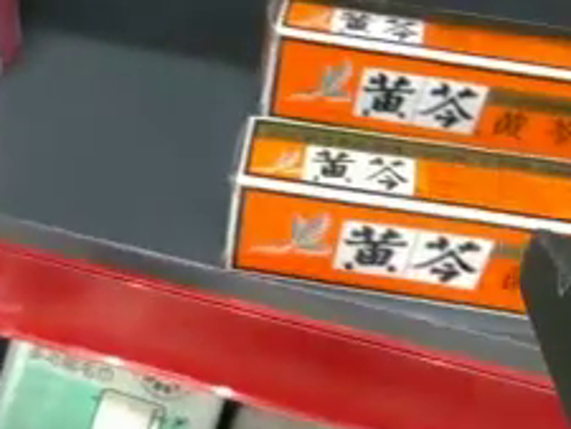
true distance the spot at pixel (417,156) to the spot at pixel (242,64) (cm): 14.7
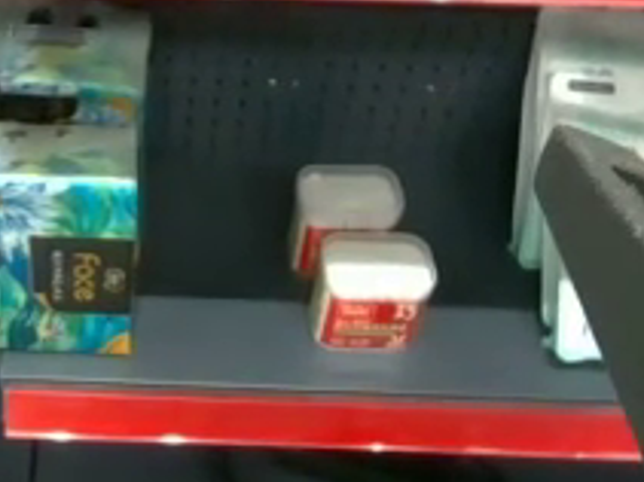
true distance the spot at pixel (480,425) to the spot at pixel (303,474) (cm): 36.8
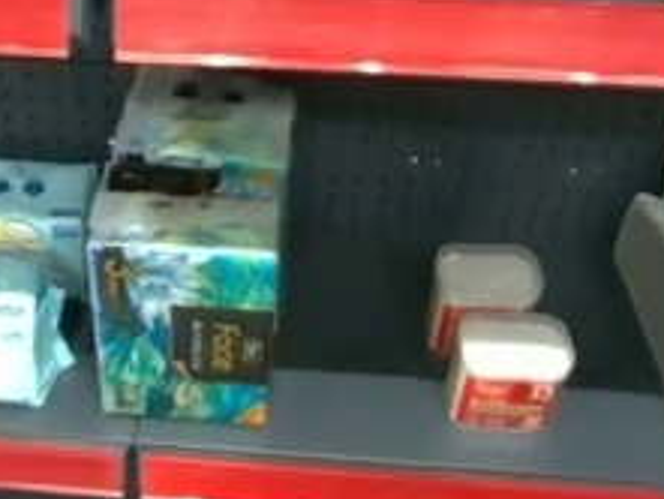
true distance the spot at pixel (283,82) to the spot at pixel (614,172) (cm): 31.5
